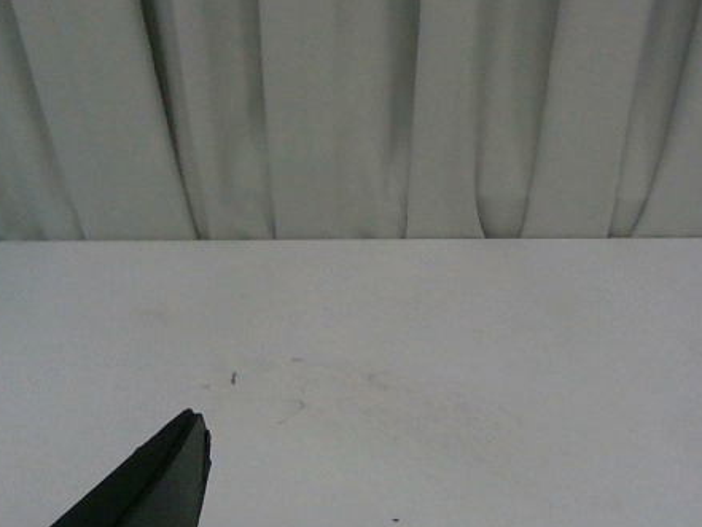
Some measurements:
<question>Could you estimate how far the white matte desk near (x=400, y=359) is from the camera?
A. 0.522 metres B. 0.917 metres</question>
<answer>A.</answer>
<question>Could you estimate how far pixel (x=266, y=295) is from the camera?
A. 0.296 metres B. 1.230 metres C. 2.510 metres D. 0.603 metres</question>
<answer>D.</answer>
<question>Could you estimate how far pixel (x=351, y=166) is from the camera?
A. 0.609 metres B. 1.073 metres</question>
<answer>A.</answer>
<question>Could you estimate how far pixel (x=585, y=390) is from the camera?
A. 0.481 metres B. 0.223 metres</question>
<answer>A.</answer>
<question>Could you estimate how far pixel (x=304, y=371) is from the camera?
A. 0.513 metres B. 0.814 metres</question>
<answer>A.</answer>
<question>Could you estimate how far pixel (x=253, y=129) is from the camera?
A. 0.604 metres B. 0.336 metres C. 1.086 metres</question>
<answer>A.</answer>
